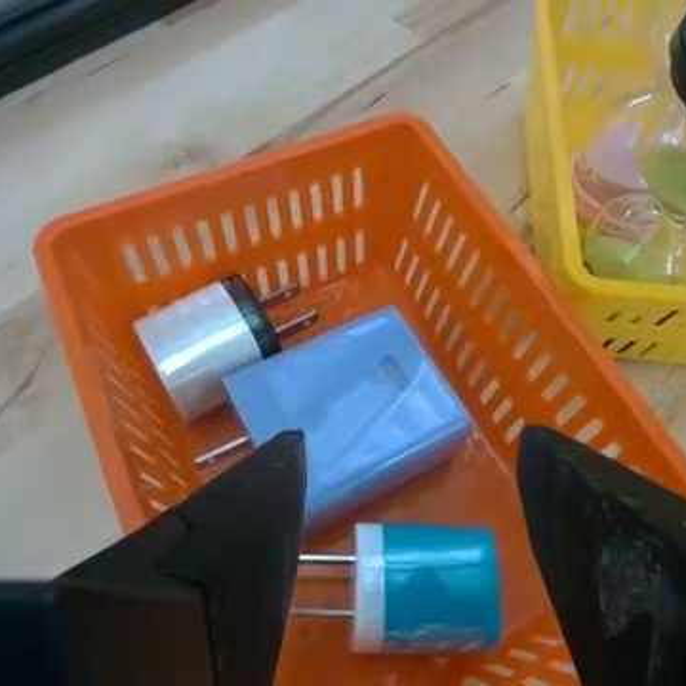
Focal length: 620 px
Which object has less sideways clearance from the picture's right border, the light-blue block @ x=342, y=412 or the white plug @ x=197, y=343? the light-blue block
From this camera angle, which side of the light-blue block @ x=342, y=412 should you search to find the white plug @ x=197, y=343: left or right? left
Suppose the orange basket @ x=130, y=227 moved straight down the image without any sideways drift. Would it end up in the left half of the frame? yes
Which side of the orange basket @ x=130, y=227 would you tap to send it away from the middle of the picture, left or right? right
